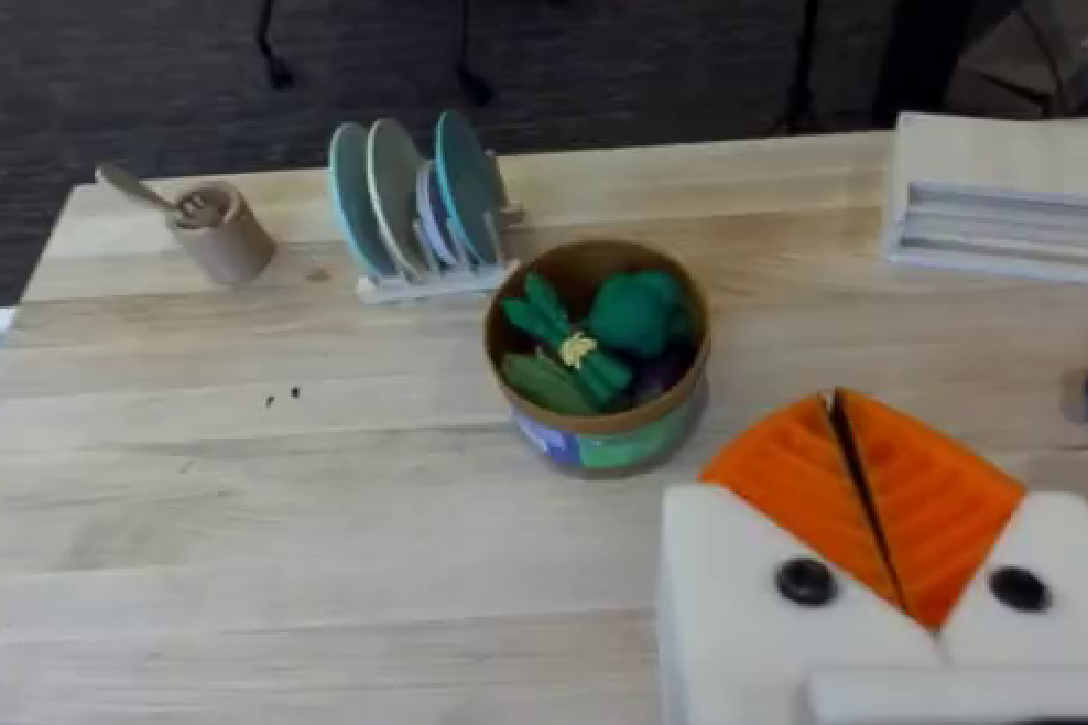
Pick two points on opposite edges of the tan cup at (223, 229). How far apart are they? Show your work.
True span ~ 5.7 cm
Opposite edges: (192, 255), (250, 209)
Span in the image = sqrt((250 - 192)**2 + (255 - 209)**2) = 74 px
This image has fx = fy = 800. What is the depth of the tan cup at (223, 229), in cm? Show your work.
Distance = focal length * true span / span in the image = 800 * 5.7 / 74 = 61.6 cm
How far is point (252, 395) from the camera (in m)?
0.594
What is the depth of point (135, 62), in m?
2.299
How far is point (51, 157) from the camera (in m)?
2.101
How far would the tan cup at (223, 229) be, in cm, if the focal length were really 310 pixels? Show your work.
Distance = focal length * true span / span in the image = 310 * 5.7 / 74 = 23.9 cm
